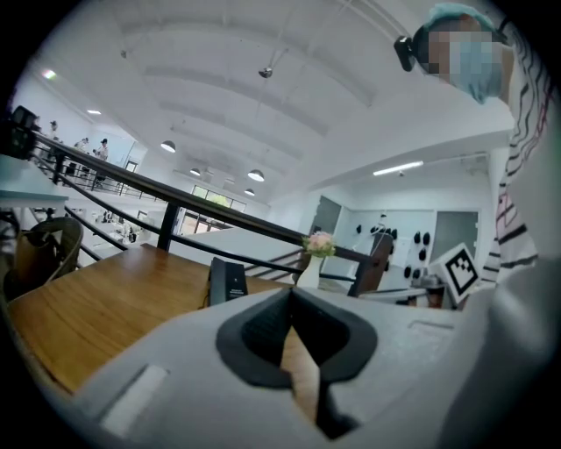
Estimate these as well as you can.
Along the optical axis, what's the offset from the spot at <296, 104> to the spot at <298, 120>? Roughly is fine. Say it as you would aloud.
forty-seven centimetres
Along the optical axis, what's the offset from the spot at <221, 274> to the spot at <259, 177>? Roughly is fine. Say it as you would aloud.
three hundred eighty-four centimetres
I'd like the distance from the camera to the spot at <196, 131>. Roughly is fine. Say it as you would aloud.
three hundred eighty-four centimetres
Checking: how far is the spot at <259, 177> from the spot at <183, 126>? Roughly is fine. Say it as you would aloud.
three hundred sixty-nine centimetres
